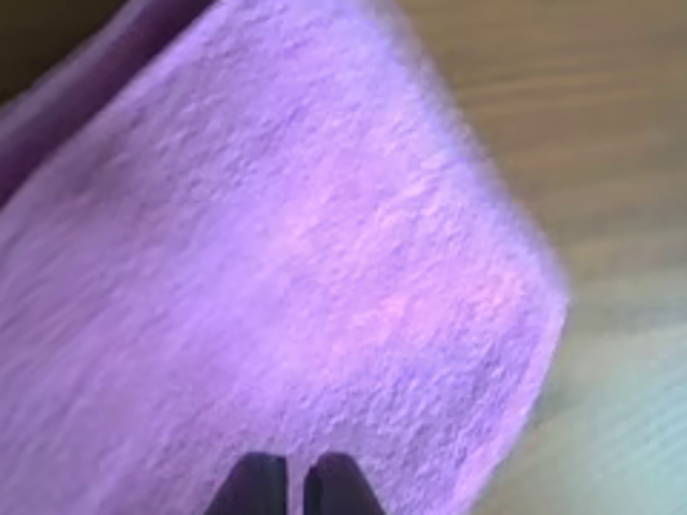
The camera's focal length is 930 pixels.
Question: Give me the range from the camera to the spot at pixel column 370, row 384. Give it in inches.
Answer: 6.7 in

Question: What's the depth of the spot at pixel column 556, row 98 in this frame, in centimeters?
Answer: 25.6 cm

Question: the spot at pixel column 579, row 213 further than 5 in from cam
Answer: Yes

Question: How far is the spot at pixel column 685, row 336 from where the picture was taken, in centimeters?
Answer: 30.2 cm

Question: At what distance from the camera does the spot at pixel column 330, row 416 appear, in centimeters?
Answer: 16.6 cm

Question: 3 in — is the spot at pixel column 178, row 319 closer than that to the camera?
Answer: No

